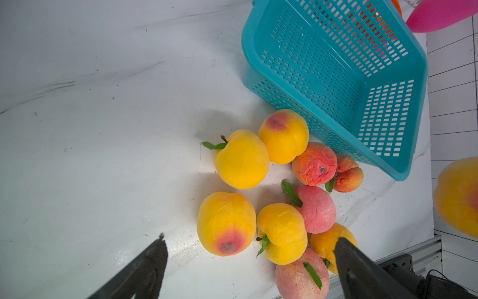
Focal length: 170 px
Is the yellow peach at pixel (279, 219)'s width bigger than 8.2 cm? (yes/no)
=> no
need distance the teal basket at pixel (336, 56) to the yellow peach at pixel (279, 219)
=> Just about 35.5 cm.
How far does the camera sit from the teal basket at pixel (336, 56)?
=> The camera is 37.5 cm from the teal basket at pixel (336, 56).
